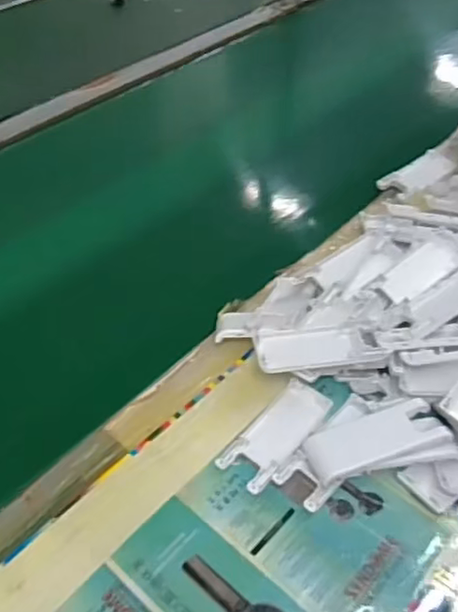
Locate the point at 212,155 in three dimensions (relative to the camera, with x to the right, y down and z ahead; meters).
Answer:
(-0.026, -0.216, 0.911)

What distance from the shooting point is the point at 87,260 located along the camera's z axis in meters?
0.73

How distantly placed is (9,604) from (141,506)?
0.10 m

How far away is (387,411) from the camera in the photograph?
1.599ft

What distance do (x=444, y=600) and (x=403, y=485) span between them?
0.270 ft

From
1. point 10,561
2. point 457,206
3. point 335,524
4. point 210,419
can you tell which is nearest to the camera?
point 10,561

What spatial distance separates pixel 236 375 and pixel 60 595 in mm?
220

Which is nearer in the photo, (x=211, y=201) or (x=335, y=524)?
(x=335, y=524)

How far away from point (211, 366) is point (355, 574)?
0.20 metres

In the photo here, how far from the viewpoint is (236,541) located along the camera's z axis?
1.398 ft

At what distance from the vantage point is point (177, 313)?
830 mm

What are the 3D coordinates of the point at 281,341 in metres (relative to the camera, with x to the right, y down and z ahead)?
(0.042, 0.029, 0.507)

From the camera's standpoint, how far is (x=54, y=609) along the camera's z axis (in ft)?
1.28

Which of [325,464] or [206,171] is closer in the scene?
[325,464]

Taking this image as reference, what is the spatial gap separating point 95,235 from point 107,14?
20.55 inches

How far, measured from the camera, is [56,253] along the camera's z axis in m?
0.71

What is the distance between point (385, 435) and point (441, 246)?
0.20m

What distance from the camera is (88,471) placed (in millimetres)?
455

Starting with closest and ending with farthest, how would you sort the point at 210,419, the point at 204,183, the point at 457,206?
the point at 210,419, the point at 457,206, the point at 204,183

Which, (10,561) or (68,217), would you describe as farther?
(68,217)

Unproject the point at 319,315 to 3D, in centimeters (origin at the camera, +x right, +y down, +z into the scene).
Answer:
(7.5, 0.9, 53.4)

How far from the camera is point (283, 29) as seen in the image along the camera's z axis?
114.8 cm

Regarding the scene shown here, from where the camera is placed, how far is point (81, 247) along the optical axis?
0.73 meters
